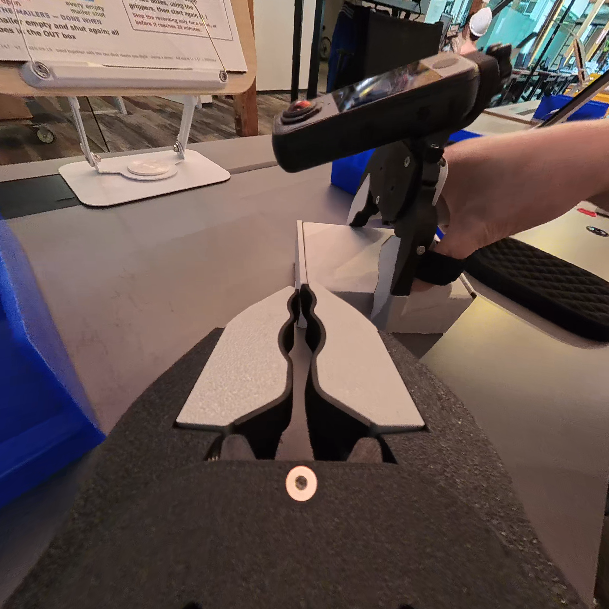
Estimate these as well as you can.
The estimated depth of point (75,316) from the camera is 227 mm.
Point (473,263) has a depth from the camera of 333 mm.
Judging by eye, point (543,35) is 4203 mm from the camera.
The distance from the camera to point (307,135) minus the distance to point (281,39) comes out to -4097 mm.
